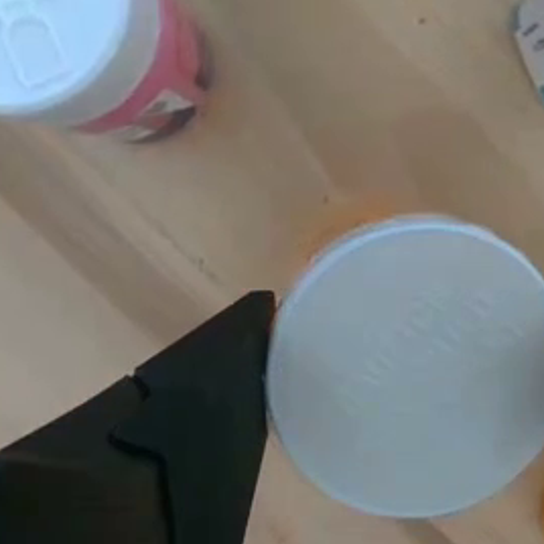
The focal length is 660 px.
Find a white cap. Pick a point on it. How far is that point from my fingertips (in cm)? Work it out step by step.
Where the fingertips would meet: pixel (420, 314), depth ≈ 10.9 cm
White cap: pixel (419, 360), depth ≈ 9.0 cm
Forward = object depth - fingertip depth = 9.0 - 10.9 = -1.9 cm
Right of the fingertips ≈ -0.2 cm
Down from the fingertips ≈ 0.3 cm
Total distance = √(forward² + right² + down²) = √((-1.9)² + (-0.2)² + 0.3²) = 1.9 cm
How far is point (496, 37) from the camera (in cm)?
18.1
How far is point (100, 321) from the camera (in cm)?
32.5
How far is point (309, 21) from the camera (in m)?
0.179
